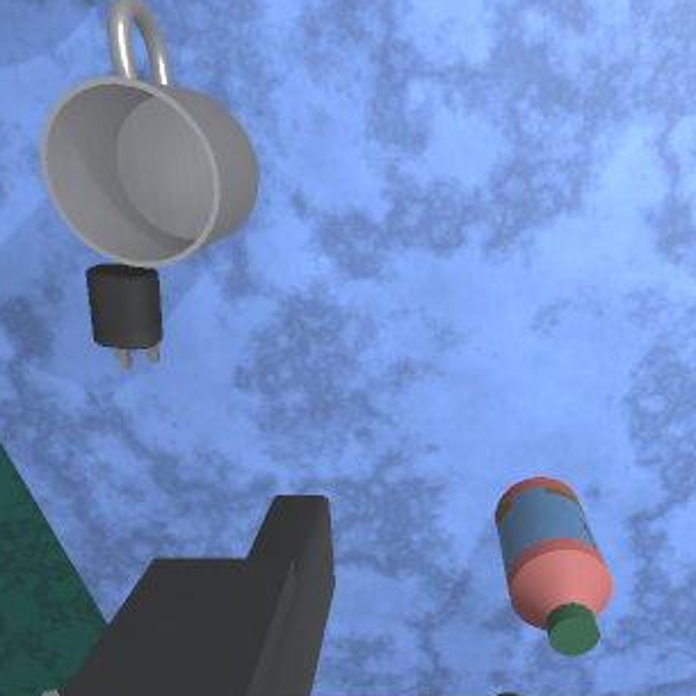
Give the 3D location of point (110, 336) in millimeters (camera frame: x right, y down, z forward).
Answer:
(-145, -4, 422)

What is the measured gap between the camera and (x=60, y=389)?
0.478 metres

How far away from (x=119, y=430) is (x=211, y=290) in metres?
0.130

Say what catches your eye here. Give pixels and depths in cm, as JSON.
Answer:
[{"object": "mug", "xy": [144, 156], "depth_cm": 42.0}, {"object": "charger", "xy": [126, 309], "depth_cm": 41.6}, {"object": "bottle", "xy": [553, 562], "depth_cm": 36.6}]

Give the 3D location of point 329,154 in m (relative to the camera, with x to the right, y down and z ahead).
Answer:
(-0.009, -0.114, 0.410)

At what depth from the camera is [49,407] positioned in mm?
484

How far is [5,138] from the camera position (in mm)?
431

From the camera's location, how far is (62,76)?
0.416 metres

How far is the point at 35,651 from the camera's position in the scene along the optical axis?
175.2cm

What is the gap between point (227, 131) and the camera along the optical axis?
37.5cm

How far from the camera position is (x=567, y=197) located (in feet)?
1.310

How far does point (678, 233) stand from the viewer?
0.397 meters
